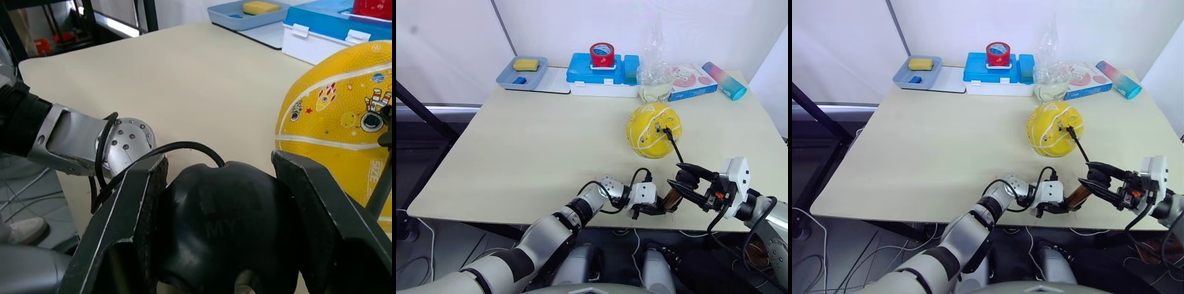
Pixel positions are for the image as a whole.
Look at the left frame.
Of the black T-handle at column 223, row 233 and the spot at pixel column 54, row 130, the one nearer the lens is the black T-handle at column 223, row 233.
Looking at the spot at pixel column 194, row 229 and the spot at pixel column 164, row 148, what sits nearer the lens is the spot at pixel column 194, row 229.
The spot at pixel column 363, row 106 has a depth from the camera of 210 mm.
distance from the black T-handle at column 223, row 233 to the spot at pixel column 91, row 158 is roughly 212 mm
